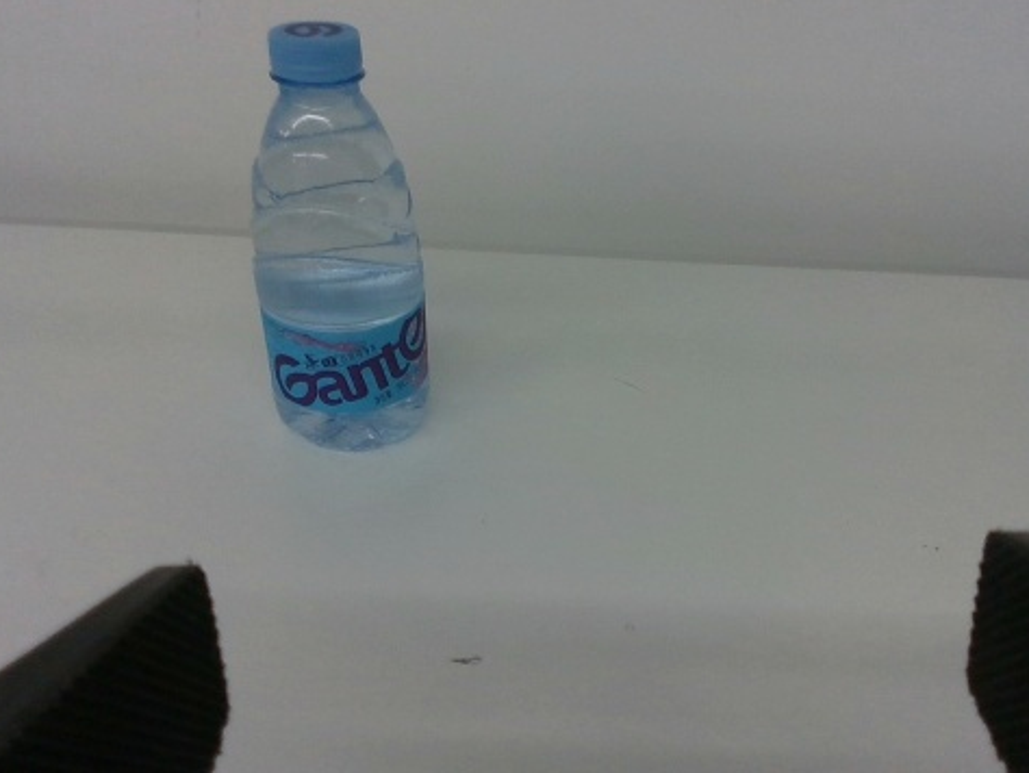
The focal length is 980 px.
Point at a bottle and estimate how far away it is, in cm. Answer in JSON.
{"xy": [337, 255], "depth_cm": 36.7}
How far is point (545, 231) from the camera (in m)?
0.645
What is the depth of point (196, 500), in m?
0.384
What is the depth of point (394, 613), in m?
0.338
